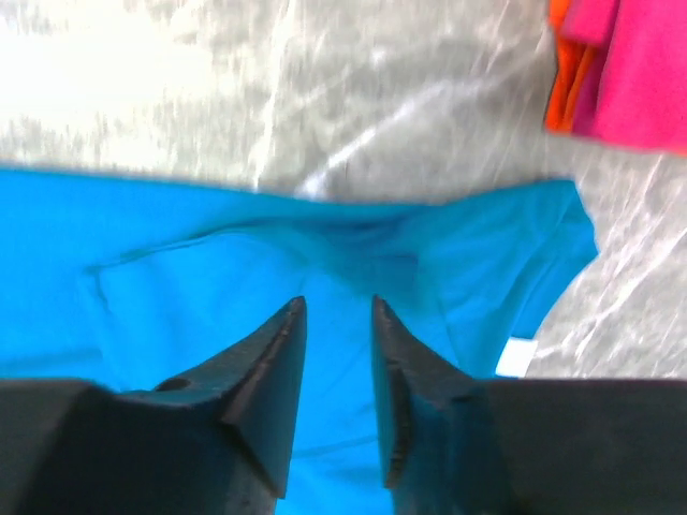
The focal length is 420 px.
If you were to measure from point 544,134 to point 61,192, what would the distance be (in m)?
0.233

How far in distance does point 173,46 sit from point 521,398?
0.610ft

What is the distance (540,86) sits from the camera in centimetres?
21.2

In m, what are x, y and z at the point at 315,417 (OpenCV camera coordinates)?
(-0.022, 0.097, 0.252)

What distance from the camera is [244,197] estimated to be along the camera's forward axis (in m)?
0.196

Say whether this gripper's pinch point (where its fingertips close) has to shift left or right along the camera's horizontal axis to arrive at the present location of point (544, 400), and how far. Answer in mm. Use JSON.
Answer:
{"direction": "right", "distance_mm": 20}

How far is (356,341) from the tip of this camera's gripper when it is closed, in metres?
0.095

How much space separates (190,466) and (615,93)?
194mm

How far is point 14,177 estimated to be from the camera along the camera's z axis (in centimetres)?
17.1

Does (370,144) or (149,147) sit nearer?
(149,147)

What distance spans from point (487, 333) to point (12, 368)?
0.249 metres

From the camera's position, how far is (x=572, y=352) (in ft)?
0.945

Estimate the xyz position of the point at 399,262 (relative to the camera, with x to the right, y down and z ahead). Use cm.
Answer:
(2.5, 0.4, 22.1)

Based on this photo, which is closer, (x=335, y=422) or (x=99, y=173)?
(x=99, y=173)

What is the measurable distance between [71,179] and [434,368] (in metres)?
0.172

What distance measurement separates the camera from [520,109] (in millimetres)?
214

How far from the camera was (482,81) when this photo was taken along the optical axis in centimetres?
20.4

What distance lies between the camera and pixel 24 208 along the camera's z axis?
0.174 m

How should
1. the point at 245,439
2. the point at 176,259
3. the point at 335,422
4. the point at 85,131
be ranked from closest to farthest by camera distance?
the point at 245,439
the point at 85,131
the point at 176,259
the point at 335,422

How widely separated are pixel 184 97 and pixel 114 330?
0.373ft

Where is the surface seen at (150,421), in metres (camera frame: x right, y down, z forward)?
(-0.021, 0.017, 0.043)

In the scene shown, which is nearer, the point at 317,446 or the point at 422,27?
the point at 422,27

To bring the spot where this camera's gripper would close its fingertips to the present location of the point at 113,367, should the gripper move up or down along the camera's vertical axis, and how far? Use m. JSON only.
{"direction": "down", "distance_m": 0.037}

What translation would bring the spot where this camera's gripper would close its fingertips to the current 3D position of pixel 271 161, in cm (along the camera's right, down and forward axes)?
(-3.2, -6.2, 4.5)

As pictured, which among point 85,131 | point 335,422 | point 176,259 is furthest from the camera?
point 335,422

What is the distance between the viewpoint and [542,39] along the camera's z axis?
8.02 inches

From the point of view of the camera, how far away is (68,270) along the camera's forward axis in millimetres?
187
